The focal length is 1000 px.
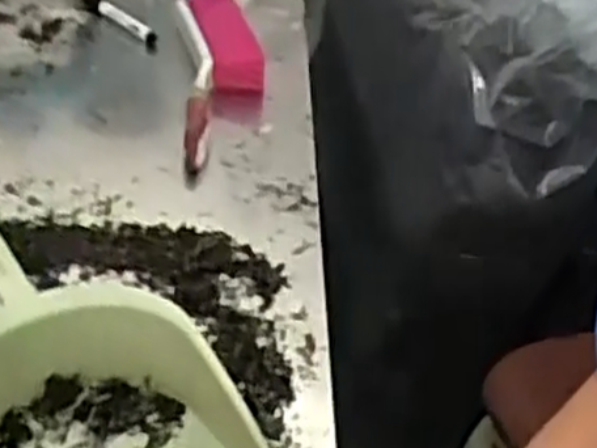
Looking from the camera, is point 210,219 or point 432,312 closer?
point 210,219

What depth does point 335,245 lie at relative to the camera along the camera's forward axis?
3.879 ft

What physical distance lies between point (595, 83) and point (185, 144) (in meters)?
0.45

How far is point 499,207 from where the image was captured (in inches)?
46.23

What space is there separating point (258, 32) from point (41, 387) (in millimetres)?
602

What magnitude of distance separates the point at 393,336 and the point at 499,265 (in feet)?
0.50

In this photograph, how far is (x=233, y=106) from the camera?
1.14 metres

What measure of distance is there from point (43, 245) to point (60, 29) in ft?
1.36

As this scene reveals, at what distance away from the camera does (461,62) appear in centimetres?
116.8

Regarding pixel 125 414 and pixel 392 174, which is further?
pixel 392 174

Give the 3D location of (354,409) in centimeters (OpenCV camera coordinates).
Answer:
(6.9, 22.9, 122.3)

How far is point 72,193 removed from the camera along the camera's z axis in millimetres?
1006

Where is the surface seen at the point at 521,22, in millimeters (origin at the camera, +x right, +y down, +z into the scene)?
(246, -220, 1117)

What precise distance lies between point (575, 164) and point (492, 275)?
6.40 inches

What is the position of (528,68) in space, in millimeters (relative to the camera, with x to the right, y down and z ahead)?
(253, -170, 1111)

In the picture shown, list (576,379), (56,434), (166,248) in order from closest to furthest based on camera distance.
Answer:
(56,434), (166,248), (576,379)

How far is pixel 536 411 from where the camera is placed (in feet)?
3.70

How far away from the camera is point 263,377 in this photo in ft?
2.75

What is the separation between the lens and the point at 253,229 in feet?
3.19

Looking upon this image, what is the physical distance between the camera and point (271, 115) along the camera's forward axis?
1.14 meters

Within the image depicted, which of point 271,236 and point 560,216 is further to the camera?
point 560,216

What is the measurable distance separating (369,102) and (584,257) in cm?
31.8

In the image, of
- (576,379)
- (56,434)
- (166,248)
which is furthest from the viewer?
(576,379)
